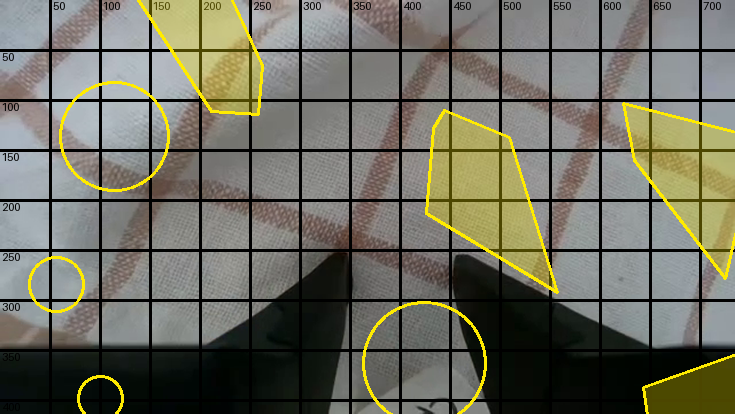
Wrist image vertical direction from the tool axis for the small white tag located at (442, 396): Down.
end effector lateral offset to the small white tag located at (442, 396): 1 cm right.
